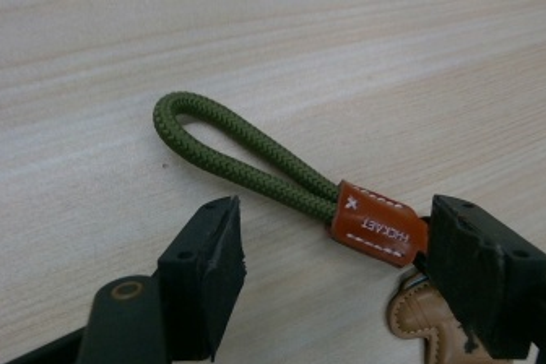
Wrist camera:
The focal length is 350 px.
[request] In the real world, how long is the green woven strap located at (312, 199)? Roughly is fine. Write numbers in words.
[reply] Seven centimetres.
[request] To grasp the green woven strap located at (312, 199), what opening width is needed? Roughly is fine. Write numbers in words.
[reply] Two centimetres.
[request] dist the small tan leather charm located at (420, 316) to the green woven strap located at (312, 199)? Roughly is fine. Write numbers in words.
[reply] Six centimetres.
